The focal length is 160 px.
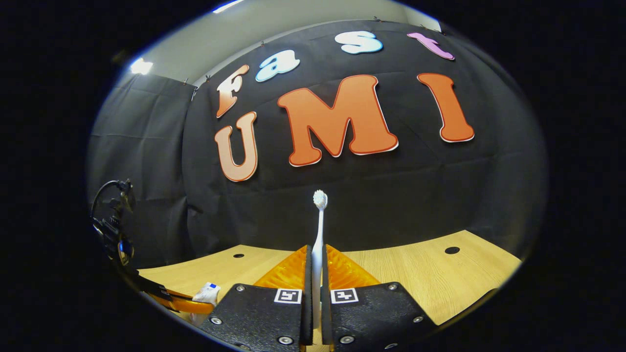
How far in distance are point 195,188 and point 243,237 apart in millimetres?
436

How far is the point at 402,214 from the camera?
1.547 feet

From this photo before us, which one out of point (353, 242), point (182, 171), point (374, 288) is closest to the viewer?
point (374, 288)

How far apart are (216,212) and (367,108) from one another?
90.6 centimetres

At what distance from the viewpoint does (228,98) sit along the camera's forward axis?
62.6 cm

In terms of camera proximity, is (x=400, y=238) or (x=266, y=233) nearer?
(x=400, y=238)

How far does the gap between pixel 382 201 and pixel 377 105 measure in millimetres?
362

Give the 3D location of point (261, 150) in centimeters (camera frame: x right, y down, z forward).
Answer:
(-21.1, -13.6, 59.5)

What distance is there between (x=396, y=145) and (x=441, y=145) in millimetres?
170

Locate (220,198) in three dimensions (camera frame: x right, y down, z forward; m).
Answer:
(-0.501, 0.113, 0.727)

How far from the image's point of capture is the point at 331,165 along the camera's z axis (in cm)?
51.9

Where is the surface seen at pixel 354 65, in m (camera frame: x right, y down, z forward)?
(0.149, -0.474, 0.406)

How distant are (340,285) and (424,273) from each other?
41.0 centimetres

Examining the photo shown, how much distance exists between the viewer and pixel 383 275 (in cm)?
34.0

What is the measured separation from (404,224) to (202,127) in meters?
1.134

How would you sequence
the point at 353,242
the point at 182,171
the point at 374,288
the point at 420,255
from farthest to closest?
the point at 182,171
the point at 353,242
the point at 420,255
the point at 374,288

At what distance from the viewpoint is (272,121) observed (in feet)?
1.820

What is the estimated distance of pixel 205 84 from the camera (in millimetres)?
698

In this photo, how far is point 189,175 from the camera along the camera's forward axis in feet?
2.433

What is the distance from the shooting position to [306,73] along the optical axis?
47.2cm

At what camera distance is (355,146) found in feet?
1.558

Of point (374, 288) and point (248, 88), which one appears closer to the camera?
point (374, 288)

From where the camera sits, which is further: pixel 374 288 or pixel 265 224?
pixel 265 224
